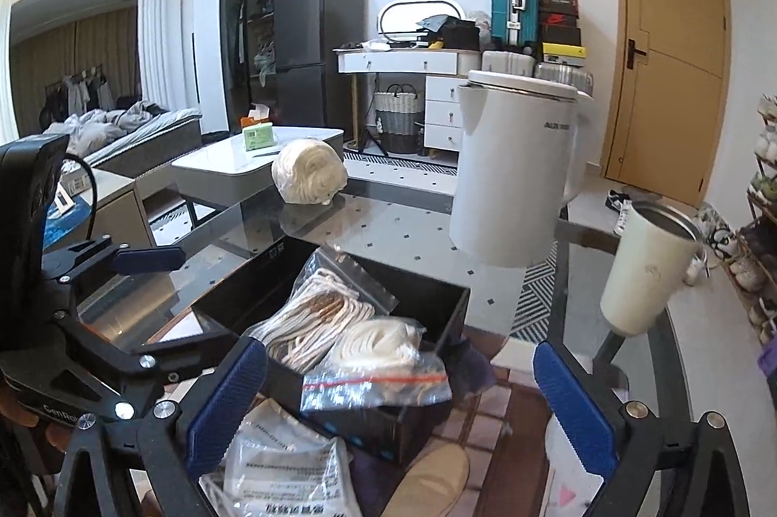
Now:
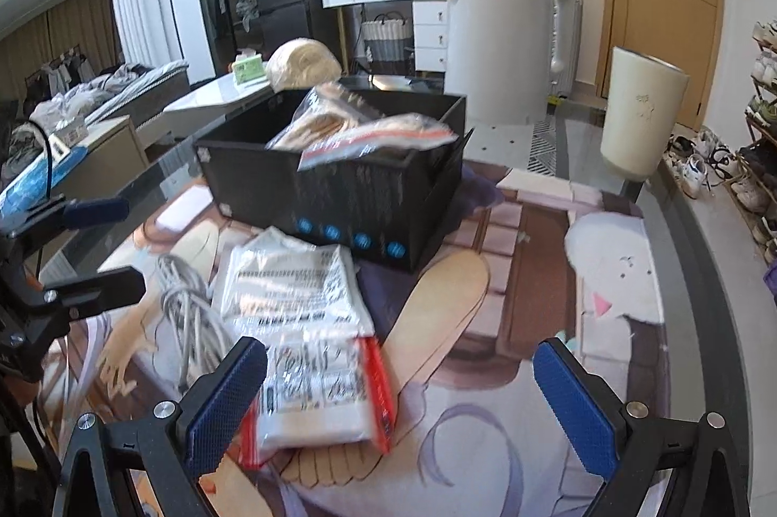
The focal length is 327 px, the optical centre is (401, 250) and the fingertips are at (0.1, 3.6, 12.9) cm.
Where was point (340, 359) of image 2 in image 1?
out of view
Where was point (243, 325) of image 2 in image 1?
[252, 510]
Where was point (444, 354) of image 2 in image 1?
out of view
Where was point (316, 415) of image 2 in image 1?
out of view
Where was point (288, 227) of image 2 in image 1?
[288, 407]
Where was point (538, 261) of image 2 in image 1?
[516, 454]
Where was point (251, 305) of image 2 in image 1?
[259, 493]
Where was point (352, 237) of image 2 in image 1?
[348, 436]
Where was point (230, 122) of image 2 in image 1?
[227, 281]
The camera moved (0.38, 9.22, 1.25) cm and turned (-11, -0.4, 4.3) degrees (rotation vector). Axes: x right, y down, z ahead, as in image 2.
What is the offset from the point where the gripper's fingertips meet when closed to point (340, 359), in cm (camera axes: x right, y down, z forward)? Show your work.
Same point in image 1: out of view, so can't triangulate
Estimated depth ≈ 13.0 cm
Right of the camera ≈ -2.5 cm
Down from the camera ≈ 4.5 cm
Offset = (right, down, depth) − fingertips = (-2.5, 4.5, 13.0) − (0.1, 3.6, 12.9) = (-2.6, 0.9, 0.1) cm
Between the fingers? maybe
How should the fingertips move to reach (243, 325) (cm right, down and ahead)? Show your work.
Same point in image 1: (252, 510)
Lens distortion: too large to triangulate
Estimated depth ≈ 14.5 cm
Right of the camera ≈ -7.8 cm
Down from the camera ≈ 3.7 cm
Offset = (right, down, depth) − fingertips = (-7.8, 3.7, 14.5) − (0.1, 3.6, 12.9) = (-7.9, 0.1, 1.6) cm
Between the fingers? no
